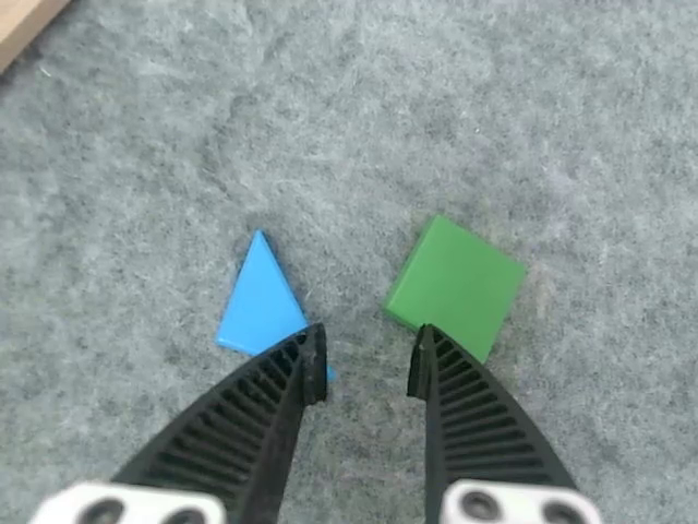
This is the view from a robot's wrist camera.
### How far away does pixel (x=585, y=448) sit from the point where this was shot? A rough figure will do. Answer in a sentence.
The range from the camera to pixel (x=585, y=448) is 17 cm.

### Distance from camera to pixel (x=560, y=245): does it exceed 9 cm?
yes

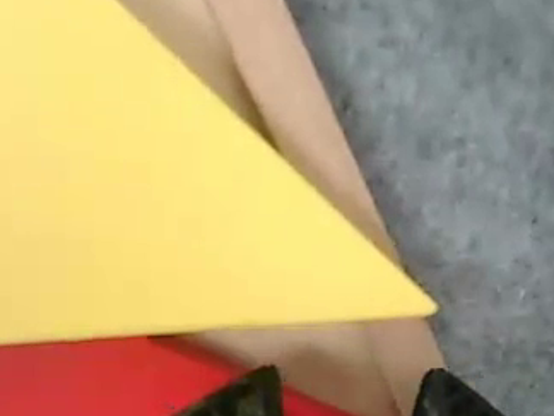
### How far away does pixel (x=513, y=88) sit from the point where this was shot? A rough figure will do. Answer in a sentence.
The range from the camera to pixel (x=513, y=88) is 13 cm.

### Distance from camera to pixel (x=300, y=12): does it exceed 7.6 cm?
yes

